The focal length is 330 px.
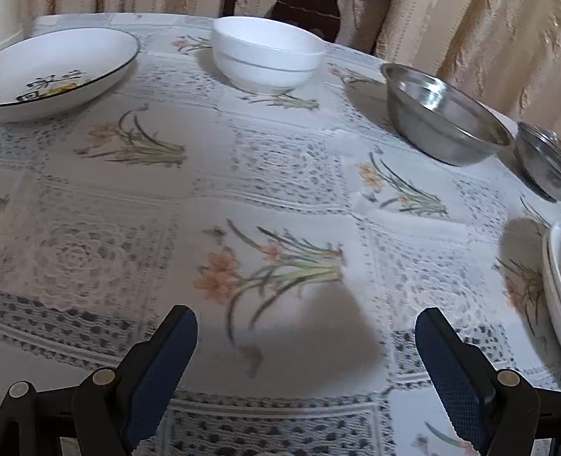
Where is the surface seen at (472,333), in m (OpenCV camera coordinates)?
(0.112, 0.064, 0.162)

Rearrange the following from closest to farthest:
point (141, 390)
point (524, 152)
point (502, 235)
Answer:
point (141, 390)
point (502, 235)
point (524, 152)

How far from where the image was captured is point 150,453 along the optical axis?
0.094 m

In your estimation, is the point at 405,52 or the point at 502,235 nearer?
the point at 502,235

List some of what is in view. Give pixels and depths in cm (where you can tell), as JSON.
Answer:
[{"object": "larger steel bowl", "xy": [445, 117]}, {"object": "smaller steel bowl", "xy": [551, 164], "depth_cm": 28.1}, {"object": "table", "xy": [251, 191], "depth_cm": 19.7}, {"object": "dark-rimmed plate", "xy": [49, 71], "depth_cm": 23.6}]

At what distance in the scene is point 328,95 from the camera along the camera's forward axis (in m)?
0.324

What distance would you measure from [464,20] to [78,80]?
2.570ft

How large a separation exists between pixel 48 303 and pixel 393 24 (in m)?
0.707

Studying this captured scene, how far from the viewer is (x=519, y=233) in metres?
0.248

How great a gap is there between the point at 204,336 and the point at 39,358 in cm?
7.7

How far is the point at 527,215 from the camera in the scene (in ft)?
0.908

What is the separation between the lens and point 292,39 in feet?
1.016

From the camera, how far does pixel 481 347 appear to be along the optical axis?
0.512 ft

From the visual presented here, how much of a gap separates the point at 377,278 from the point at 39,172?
0.719 feet

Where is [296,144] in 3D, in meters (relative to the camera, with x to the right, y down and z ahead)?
(0.012, -0.064, 0.244)

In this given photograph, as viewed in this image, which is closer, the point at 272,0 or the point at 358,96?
the point at 358,96

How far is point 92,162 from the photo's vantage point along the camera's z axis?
0.183m

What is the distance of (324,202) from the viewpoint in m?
0.206
